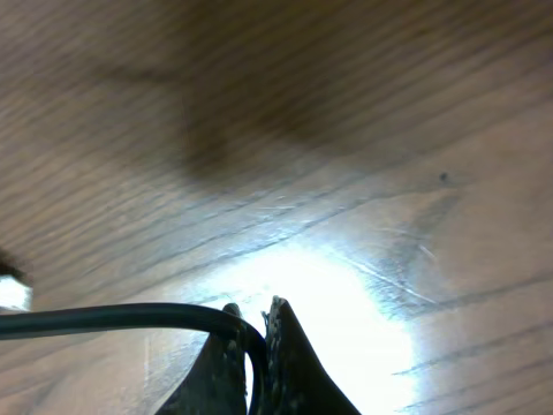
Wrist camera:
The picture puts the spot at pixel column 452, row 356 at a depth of 0.170 meters.
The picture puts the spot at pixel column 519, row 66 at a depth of 0.145 meters.
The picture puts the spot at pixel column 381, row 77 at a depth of 0.145 meters.
